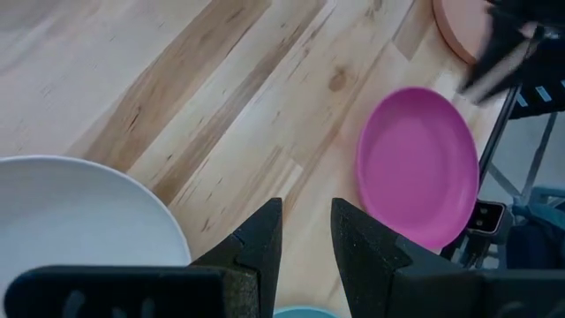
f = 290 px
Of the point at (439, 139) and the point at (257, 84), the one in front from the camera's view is the point at (257, 84).
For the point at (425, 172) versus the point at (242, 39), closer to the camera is the point at (242, 39).
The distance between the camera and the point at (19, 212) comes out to 21cm.
